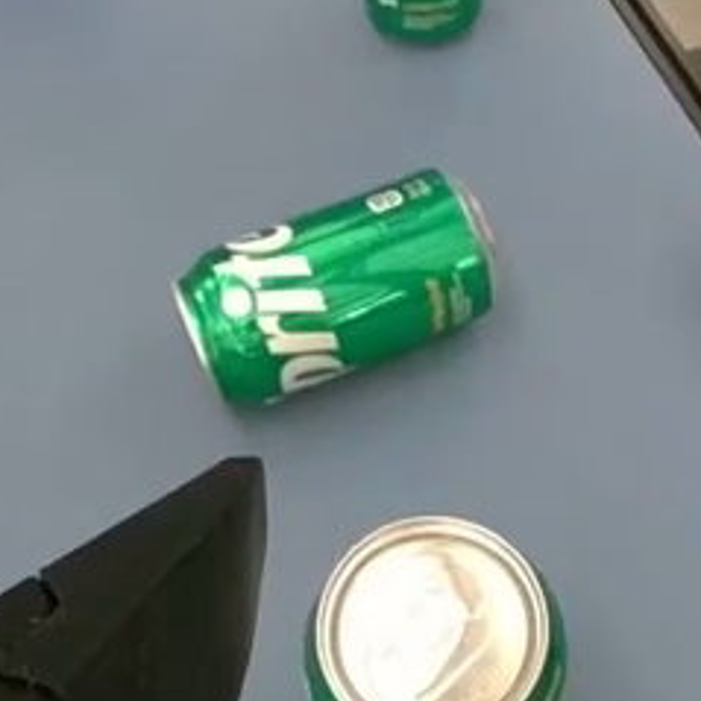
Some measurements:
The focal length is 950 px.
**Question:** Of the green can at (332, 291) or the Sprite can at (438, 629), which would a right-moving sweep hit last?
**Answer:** the Sprite can

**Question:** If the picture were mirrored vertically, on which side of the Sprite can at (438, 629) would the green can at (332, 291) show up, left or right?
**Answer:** left

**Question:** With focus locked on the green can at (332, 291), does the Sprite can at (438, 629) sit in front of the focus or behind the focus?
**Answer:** in front of the focus

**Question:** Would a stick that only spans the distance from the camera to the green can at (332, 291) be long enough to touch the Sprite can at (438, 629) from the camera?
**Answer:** yes

